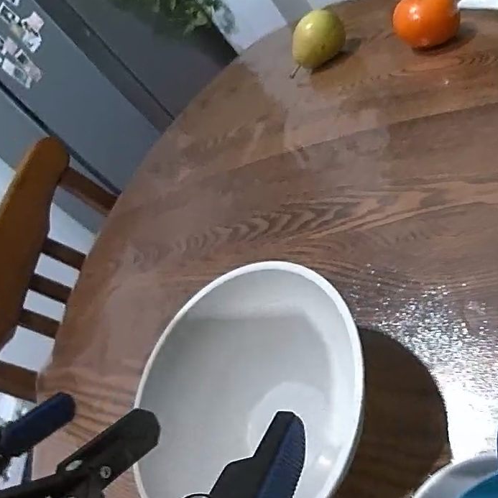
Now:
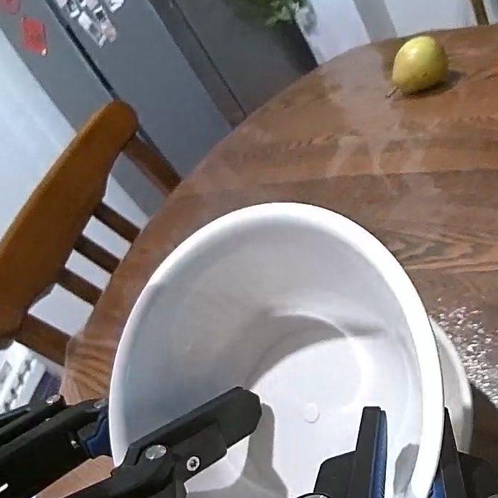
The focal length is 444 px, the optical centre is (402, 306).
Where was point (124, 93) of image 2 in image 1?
[57, 128]
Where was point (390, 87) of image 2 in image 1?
[294, 66]
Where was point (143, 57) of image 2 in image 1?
[70, 89]
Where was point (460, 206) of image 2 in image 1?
[365, 165]
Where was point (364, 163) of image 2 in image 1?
[275, 144]
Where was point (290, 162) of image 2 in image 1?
[209, 159]
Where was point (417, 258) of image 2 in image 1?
[327, 223]
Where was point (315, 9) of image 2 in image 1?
[230, 8]
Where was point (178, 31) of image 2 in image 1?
[99, 57]
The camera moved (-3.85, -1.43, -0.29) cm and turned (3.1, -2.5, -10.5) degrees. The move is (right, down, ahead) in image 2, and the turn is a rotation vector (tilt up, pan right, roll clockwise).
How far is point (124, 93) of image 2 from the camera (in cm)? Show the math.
In image 1: (57, 128)
Lens distortion: too large to triangulate
Depth ≈ 109.4 cm
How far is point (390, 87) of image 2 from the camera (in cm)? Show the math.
In image 1: (294, 66)
Lens distortion: too large to triangulate
Depth ≈ 47.4 cm
